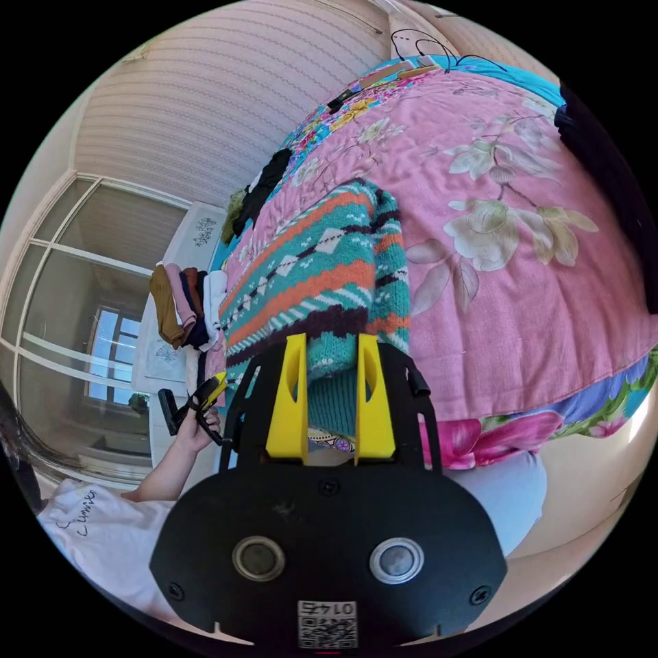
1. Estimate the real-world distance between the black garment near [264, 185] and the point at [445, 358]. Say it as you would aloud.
One thousand two hundred eleven millimetres
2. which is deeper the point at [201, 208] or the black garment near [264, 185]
The point at [201, 208]
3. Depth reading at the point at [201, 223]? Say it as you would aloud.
One thousand five hundred forty-five millimetres
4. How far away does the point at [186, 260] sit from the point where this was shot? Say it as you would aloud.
One thousand four hundred ten millimetres
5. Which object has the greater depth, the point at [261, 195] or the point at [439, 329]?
The point at [261, 195]
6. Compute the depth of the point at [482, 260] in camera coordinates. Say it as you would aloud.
One hundred forty-seven millimetres
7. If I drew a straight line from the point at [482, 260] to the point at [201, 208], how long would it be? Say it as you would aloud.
Two thousand four hundred ninety-six millimetres
